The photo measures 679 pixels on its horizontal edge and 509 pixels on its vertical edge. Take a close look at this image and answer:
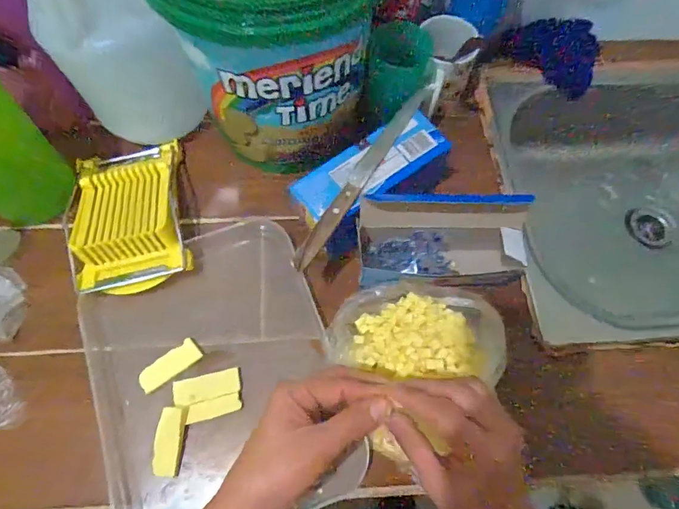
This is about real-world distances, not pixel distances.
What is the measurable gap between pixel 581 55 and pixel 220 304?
644 millimetres

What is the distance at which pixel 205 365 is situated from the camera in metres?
0.470

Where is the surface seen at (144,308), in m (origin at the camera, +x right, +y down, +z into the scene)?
(-0.222, 0.062, 0.487)

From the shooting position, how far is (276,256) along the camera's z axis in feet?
1.660

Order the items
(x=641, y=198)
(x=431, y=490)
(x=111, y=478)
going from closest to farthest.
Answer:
(x=431, y=490) → (x=111, y=478) → (x=641, y=198)

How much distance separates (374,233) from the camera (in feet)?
1.551

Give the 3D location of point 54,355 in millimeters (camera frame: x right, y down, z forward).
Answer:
(-326, 115, 490)

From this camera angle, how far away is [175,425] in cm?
42.9

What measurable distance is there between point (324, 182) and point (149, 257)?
216 mm

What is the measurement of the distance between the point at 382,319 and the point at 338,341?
5.3cm

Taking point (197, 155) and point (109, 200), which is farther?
point (197, 155)

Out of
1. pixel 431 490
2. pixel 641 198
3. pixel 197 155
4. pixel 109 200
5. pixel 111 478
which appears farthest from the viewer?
pixel 641 198

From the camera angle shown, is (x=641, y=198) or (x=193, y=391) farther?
(x=641, y=198)

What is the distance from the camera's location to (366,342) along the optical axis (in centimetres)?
43.7

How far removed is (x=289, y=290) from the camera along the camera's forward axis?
0.496 metres

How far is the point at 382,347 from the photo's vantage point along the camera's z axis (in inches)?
16.93

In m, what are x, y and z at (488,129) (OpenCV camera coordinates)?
(0.209, -0.174, 0.588)

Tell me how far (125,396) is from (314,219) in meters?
0.271

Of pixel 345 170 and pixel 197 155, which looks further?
pixel 197 155

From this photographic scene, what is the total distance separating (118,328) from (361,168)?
32.0 cm

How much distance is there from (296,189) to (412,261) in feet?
0.489

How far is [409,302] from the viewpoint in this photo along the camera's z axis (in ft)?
1.516

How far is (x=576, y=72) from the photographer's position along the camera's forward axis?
0.659m
